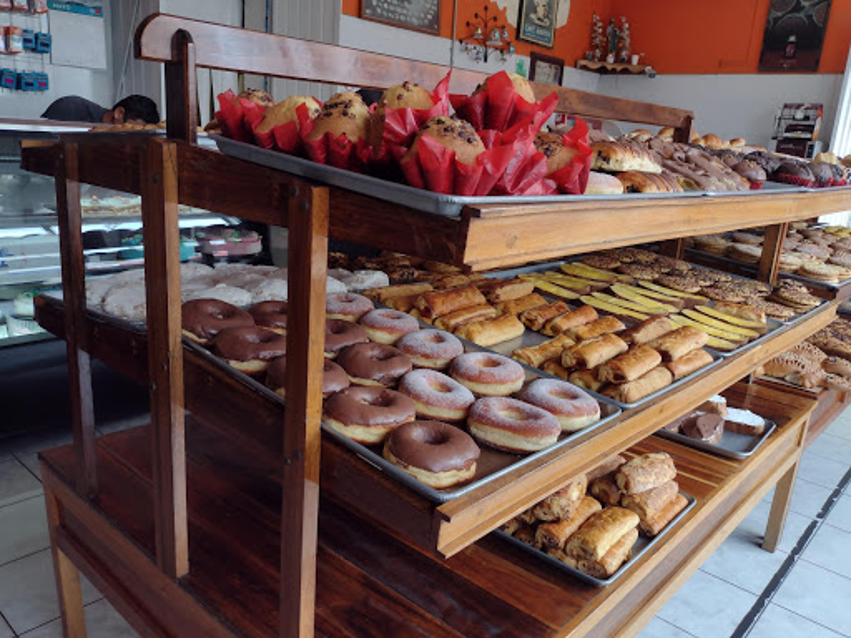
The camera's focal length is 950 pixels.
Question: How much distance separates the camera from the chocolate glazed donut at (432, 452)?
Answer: 99.3 cm

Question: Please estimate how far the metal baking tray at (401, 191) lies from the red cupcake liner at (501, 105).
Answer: 28.2 cm

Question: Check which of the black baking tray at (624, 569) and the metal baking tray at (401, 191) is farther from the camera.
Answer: the black baking tray

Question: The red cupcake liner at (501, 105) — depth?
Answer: 108.7 cm

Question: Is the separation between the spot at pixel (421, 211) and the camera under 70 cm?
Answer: nope

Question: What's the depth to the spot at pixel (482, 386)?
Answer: 122.0 cm

